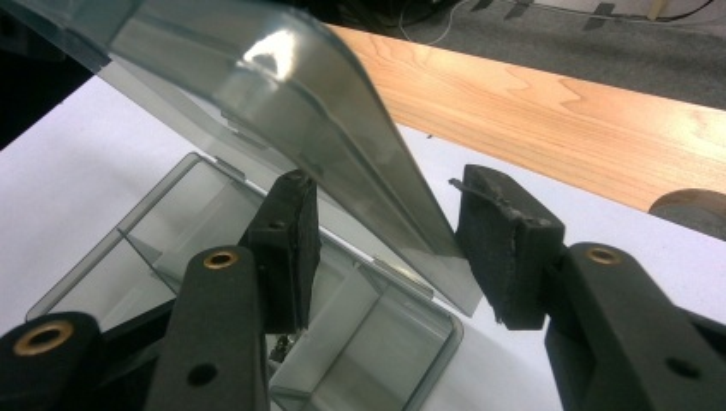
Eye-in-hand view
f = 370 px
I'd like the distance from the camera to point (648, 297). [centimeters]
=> 6.0
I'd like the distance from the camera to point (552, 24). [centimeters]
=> 127.6
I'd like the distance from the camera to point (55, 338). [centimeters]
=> 5.6
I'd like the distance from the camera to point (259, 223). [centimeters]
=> 7.6
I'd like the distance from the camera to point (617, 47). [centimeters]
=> 114.4
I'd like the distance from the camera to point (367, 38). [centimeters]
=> 35.9
